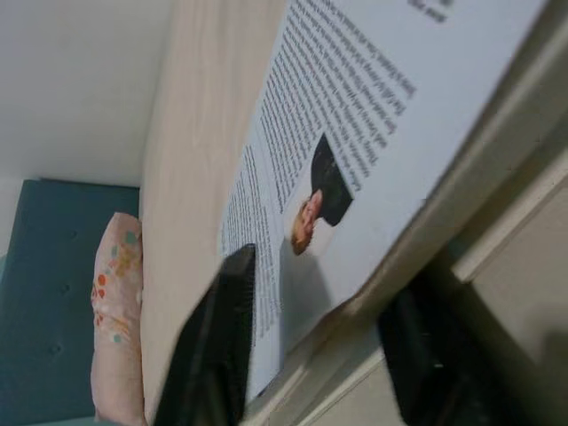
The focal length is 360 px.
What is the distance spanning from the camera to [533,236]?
0.071 m

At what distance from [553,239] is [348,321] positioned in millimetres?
43

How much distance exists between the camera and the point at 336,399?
125mm

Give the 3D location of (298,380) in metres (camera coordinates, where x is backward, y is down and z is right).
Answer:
(-0.105, 0.051, 0.004)

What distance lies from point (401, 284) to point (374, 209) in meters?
0.016

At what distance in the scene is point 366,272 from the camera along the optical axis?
7.2cm

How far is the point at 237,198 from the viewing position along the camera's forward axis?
0.211 meters

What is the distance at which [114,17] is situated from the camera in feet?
2.838

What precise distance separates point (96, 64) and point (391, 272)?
1.044m

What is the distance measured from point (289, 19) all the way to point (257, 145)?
0.061 m

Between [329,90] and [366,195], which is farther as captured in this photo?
[329,90]

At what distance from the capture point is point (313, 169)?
10.6cm

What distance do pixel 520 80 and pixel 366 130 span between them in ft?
0.098

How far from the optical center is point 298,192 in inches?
4.57

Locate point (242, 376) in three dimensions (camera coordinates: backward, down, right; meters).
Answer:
(-0.078, 0.037, -0.009)

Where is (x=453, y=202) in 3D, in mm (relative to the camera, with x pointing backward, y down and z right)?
(-61, -1, 29)

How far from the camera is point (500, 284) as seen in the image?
0.249 ft

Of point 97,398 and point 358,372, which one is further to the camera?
point 97,398

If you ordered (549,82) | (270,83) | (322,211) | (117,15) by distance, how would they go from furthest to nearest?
(117,15)
(270,83)
(322,211)
(549,82)

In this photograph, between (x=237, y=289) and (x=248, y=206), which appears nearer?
(x=237, y=289)

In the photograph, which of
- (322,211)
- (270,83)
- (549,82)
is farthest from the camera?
(270,83)

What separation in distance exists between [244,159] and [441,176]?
0.157m

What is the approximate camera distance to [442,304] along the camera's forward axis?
0.232ft
